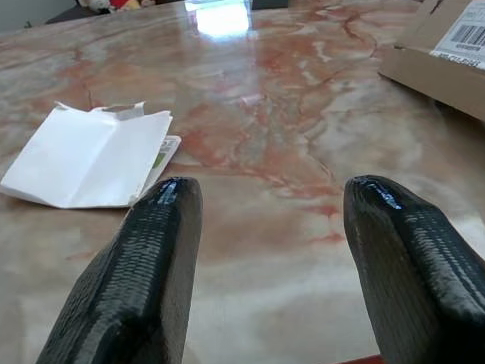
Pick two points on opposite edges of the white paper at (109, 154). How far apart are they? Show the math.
Actual span ≈ 10.7 cm
Edges: (17, 156), (173, 154)
Span in pixels = sqrt((173 - 17)^2 + (156 - 154)^2) = 156 px
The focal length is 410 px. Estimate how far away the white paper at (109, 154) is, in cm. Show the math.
Depth = focal length * actual span / span in pixels = 410 * 10.7 / 156 = 28.1 cm
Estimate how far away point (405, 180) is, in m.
0.240
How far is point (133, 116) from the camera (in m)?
0.312
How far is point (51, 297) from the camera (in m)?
0.200
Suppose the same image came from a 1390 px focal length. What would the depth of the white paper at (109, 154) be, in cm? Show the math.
Depth = focal length * actual span / span in pixels = 1390 * 10.7 / 156 = 95.3 cm
